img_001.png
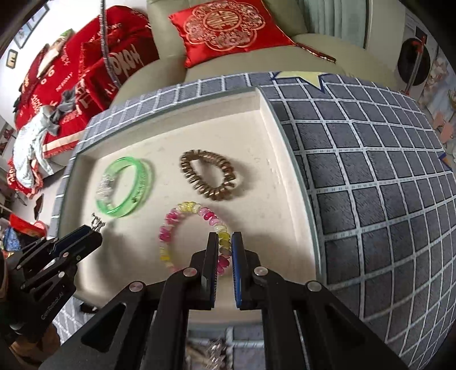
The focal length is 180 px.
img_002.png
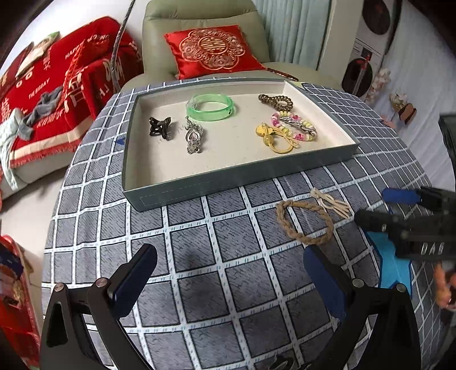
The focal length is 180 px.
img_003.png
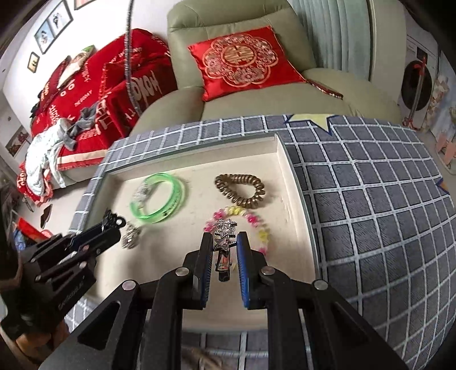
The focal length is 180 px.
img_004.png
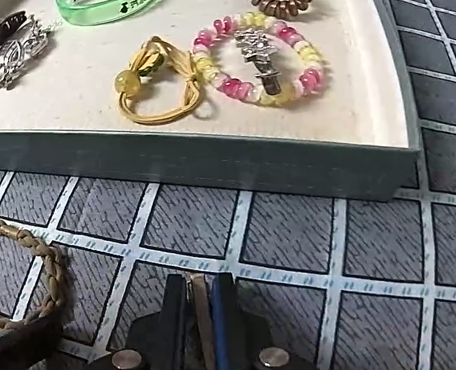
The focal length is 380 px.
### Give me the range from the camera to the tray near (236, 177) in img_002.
approx. 16.2 centimetres

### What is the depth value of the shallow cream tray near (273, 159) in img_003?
approx. 22.9 centimetres

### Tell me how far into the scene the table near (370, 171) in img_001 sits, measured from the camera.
approx. 13.6 centimetres

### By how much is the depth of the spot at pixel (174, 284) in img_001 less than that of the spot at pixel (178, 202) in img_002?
10.1 centimetres

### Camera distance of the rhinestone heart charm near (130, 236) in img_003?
approx. 20.5 centimetres

